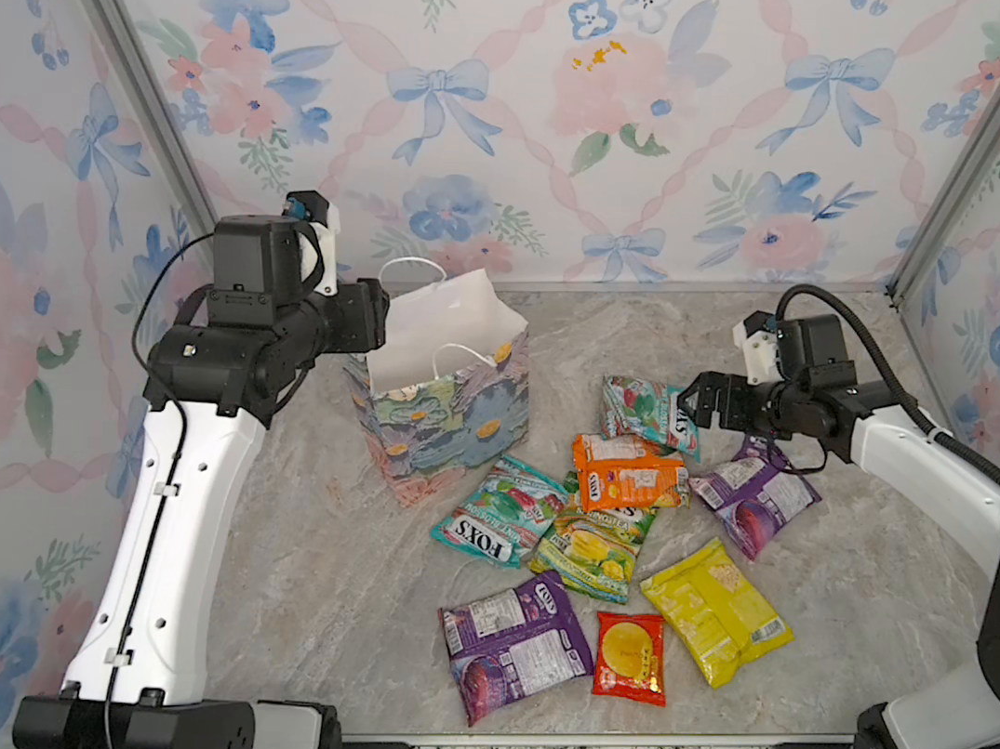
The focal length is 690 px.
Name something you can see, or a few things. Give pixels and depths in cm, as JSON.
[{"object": "large purple snack packet", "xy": [510, 645], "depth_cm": 82.0}, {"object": "green Fox's candy packet", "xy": [507, 519], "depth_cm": 91.4}, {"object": "yellow-green Fox's candy packet", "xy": [593, 553], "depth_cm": 88.9}, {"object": "orange snack packet", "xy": [634, 473], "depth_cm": 95.8}, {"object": "red snack packet", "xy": [630, 648], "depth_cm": 83.5}, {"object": "yellow snack packet", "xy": [729, 622], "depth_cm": 83.9}]
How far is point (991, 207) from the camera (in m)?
1.060
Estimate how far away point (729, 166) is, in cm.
108.3
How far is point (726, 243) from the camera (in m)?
1.204
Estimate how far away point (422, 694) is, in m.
0.811
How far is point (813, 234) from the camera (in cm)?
119.3
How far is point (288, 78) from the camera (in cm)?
96.8
